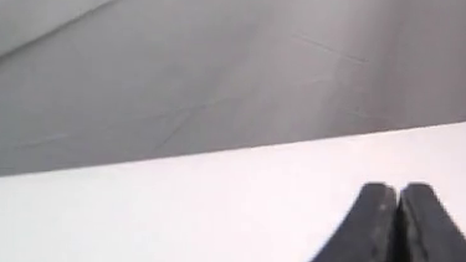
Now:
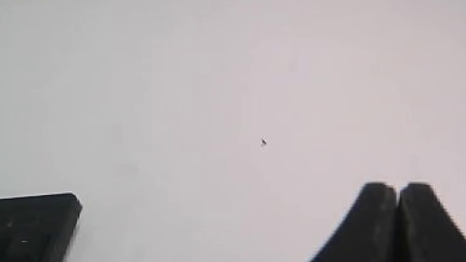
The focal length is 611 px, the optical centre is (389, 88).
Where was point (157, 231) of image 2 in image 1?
out of view
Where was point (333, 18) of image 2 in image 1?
[345, 193]
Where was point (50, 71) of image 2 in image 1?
[83, 258]
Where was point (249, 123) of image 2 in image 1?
out of view
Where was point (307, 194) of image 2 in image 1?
out of view
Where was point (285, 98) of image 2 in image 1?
out of view
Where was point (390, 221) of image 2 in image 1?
on the gripper
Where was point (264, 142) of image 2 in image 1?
out of view
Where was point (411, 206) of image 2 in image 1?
on the gripper
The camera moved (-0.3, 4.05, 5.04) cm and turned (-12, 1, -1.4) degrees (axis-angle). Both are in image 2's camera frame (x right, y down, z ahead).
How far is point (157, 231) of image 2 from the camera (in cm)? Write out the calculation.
In image 1: out of view, so can't triangulate
Depth ≈ 35.1 cm
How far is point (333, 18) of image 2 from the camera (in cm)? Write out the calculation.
In image 1: (345, 193)
Lens distortion: small
Without the rotation = (345, 193) rotated by (12, -1, 1.4) degrees = (334, 63)
Disparity in y = 63 - 18 = 45 px
Pixels from centre = 63 - 88 = -25 px
Depth = (focal length × move down - pixels from centre × move ahead) / disparity = (611 × 4.05 - (-25) × 5.04) / 45 = (2474.55 - (-126)) / 45 = 2600.55 / 45 = 57.8 cm
